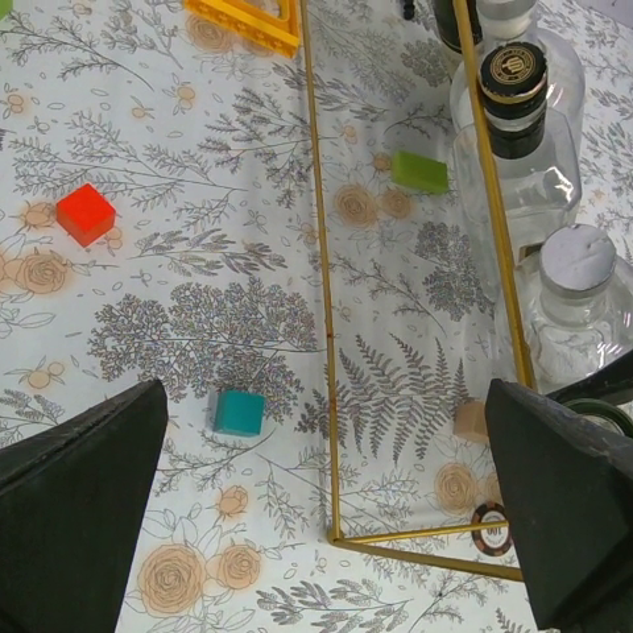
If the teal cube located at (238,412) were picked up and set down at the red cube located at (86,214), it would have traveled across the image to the left.
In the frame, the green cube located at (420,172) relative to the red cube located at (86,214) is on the right.
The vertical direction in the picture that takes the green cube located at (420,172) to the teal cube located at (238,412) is down.
